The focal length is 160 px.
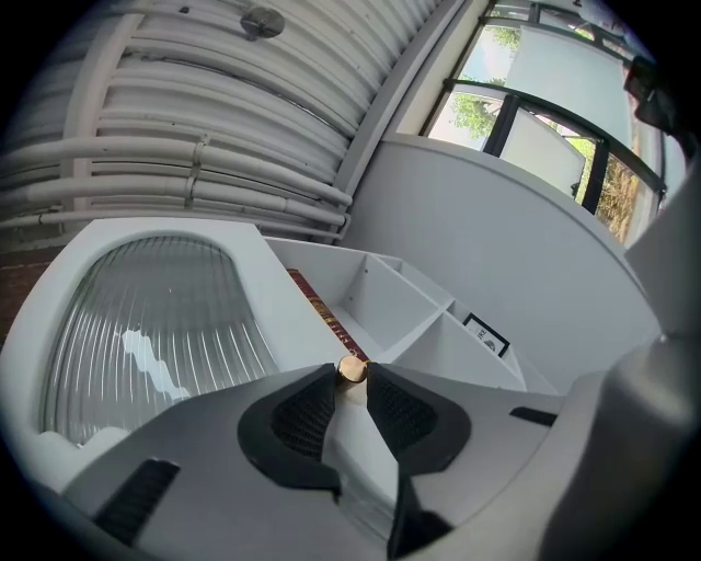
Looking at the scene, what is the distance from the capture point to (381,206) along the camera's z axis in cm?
119.8

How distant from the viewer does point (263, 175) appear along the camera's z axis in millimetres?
693

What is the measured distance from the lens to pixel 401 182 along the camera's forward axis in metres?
1.08

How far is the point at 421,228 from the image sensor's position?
1018 millimetres

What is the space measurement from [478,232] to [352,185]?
39.78 inches

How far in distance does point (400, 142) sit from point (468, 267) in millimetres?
1071

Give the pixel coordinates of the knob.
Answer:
(352, 370)

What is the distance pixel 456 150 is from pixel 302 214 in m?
1.09

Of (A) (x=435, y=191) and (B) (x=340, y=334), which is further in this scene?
(A) (x=435, y=191)

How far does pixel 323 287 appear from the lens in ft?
1.75

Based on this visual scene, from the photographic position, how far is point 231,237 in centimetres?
20.4

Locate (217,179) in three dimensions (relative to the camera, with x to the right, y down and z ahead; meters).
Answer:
(-0.843, -0.654, 0.790)

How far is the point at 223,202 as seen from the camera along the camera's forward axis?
643 millimetres

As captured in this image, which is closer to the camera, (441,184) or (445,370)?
(445,370)

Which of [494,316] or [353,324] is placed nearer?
[353,324]

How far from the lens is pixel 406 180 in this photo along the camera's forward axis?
1.05 meters

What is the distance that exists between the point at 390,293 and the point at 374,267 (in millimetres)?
106

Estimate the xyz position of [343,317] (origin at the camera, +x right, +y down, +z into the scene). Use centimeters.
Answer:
(-2.4, 13.5, 61.7)
